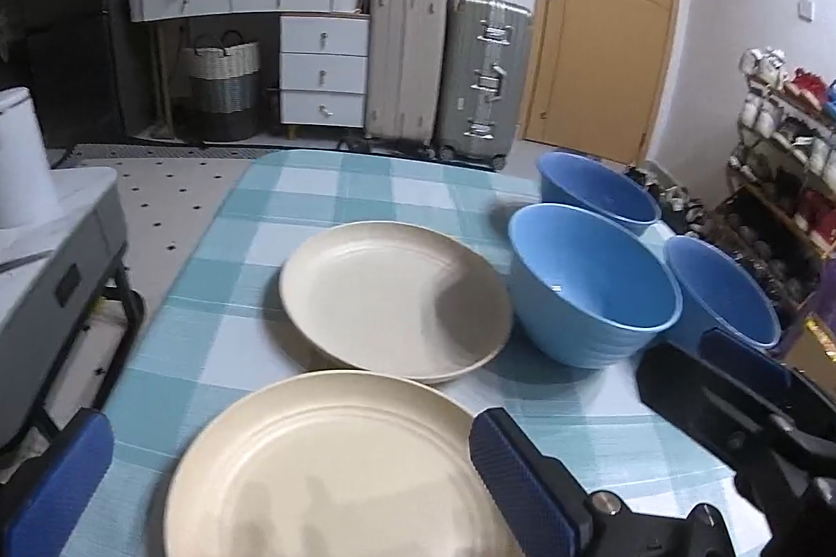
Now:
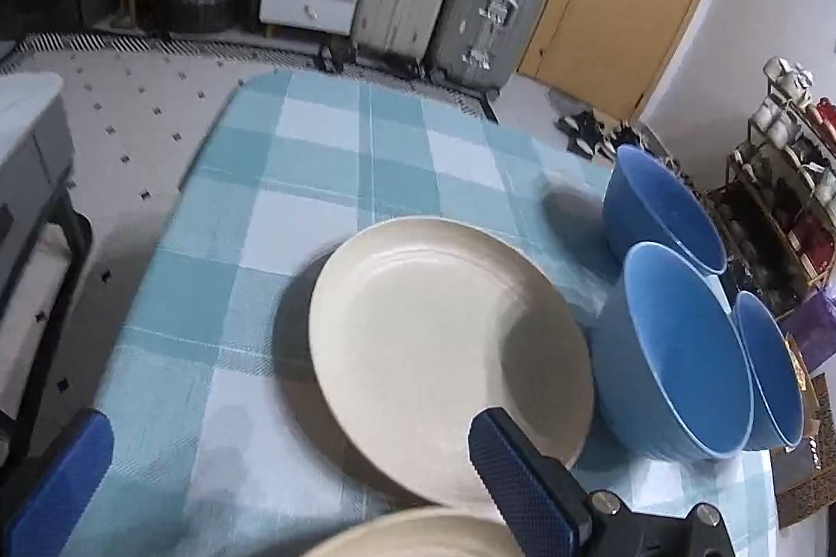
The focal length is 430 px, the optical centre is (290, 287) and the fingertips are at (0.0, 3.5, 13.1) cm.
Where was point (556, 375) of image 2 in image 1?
[481, 314]
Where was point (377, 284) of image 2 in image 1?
[334, 266]
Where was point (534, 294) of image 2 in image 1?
[467, 267]
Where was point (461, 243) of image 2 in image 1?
[401, 238]
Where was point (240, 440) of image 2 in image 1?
[237, 353]
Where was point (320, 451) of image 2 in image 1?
[292, 358]
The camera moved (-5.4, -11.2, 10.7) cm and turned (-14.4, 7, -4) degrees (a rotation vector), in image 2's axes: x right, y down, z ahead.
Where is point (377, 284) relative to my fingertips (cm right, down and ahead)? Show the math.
Match in image 1: (334, 266)
Lens distortion: small
With the camera's turn undone = (334, 266) rotated by (14.4, -7, 4) degrees = (287, 156)
Shift in y = 156 - 284 = -128 px
Pixels from centre = 156 - 287 = -131 px
Depth = (focal length * move down - pixels from centre * move ahead) / shift = (430 * (-11.2) - (-131) * 10.7) / (-128) = (-4816 - (-1401.7)) / (-128) = -3414.3 / (-128) = 26.7 cm
Right of the camera = (x - centre x) * depth / focal length = (377 - 290) * 26.7 / 430 = 5.4 cm
Down from the camera = (y - centre y) * depth / focal length = (284 - 287) * 26.7 / 430 = -0.2 cm
Offset = (right, down, depth) - fingertips = (5.4, -0.2, 26.7) - (0.0, 3.5, 13.1) = (5.4, -3.7, 13.6) cm
Between the fingers? no
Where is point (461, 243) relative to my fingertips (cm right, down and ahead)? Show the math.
Match in image 1: (401, 238)
Lens distortion: small
With the camera's turn undone = (401, 238) rotated by (14.4, -7, 4) degrees = (358, 132)
Shift in y = 132 - 243 = -111 px
Pixels from centre = 132 - 287 = -155 px
Depth = (focal length * move down - pixels from centre * move ahead) / shift = (430 * (-11.2) - (-155) * 10.7) / (-111) = (-4816 - (-1658.5)) / (-111) = -3157.5 / (-111) = 28.4 cm
Right of the camera: about 12.0 cm
Down from the camera: about -3.1 cm
Offset = (right, down, depth) - fingertips = (12.0, -3.1, 28.4) - (0.0, 3.5, 13.1) = (12.0, -6.6, 15.3) cm
Between the fingers? no
